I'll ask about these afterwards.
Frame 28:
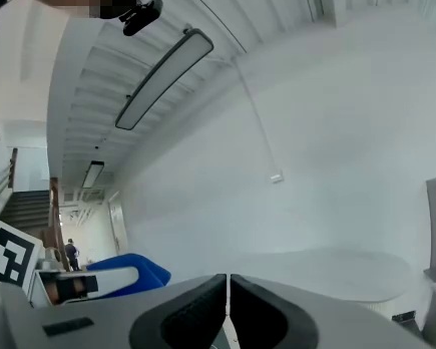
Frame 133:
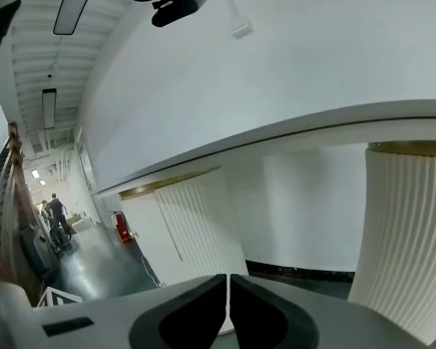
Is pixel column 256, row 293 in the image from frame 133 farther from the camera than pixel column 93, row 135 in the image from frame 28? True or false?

False

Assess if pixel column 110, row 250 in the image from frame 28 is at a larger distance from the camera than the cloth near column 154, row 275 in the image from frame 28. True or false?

True

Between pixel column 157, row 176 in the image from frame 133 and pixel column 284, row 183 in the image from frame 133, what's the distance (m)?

0.55

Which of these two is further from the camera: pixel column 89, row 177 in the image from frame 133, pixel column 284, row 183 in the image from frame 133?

pixel column 89, row 177 in the image from frame 133

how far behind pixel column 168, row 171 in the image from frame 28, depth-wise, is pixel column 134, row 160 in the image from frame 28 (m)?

0.63

